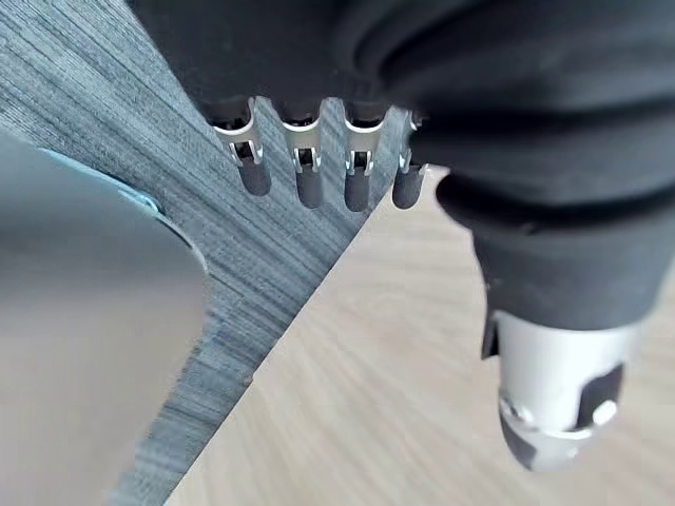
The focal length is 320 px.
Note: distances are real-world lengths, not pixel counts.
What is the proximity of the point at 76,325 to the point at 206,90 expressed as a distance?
113mm

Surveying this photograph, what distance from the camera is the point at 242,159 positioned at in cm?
13.8

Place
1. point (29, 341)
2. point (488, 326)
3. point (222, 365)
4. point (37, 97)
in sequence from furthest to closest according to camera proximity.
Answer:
1. point (222, 365)
2. point (37, 97)
3. point (29, 341)
4. point (488, 326)

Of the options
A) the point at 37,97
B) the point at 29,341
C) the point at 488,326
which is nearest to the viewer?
the point at 488,326

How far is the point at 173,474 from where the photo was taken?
0.567 meters

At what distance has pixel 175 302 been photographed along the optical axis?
16.8 cm

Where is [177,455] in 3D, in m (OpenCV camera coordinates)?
(-0.299, 0.344, 0.568)

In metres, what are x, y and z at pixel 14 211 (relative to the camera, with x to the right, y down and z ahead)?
(-0.126, -0.019, 0.121)

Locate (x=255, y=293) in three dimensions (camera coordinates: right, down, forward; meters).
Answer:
(-0.173, 0.060, 0.609)

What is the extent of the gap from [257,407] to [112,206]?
0.499 m

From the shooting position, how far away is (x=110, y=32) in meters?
0.470

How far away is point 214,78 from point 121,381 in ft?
0.454

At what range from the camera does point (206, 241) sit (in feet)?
1.838

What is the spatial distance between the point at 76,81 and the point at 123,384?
20.80 inches

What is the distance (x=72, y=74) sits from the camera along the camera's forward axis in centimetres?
45.4

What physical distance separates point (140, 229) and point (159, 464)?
23.00 inches

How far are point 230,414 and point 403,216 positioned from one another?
1.631 feet

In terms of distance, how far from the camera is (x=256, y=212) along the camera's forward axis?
596mm

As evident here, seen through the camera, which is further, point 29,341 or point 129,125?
point 129,125

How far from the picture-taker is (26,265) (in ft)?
0.392

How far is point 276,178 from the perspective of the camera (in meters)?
0.608

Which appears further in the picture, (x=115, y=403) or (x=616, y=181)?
(x=115, y=403)

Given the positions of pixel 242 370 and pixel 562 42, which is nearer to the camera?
pixel 562 42
